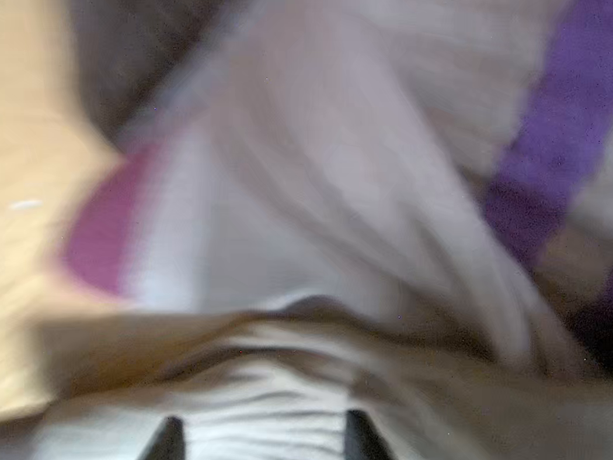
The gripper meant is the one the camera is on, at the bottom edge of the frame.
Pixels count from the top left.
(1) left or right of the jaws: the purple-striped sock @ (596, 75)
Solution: Pretty sure it's right.
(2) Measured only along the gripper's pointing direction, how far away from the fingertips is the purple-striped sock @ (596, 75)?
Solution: About 14 millimetres, forward only.
